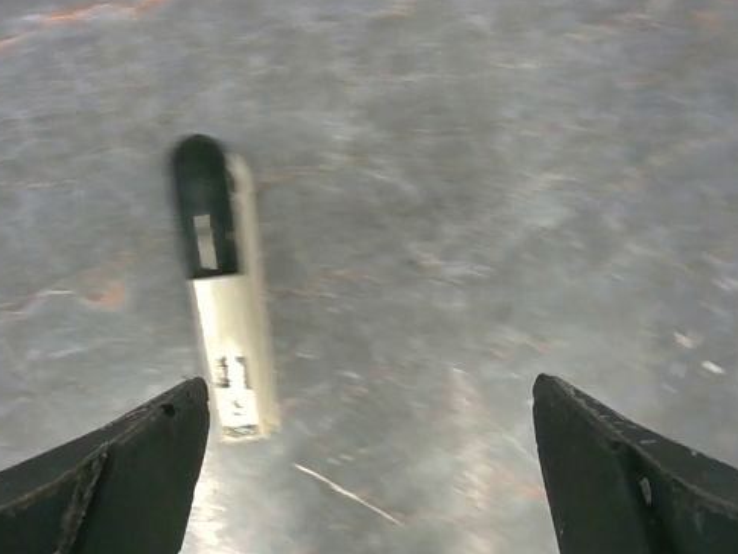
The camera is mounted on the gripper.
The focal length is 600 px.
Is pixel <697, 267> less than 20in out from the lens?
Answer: yep
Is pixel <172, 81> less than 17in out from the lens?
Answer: yep
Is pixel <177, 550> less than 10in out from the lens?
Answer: yep
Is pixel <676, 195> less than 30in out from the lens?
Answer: yep
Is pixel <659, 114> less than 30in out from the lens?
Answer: yep
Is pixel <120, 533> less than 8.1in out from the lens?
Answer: yep
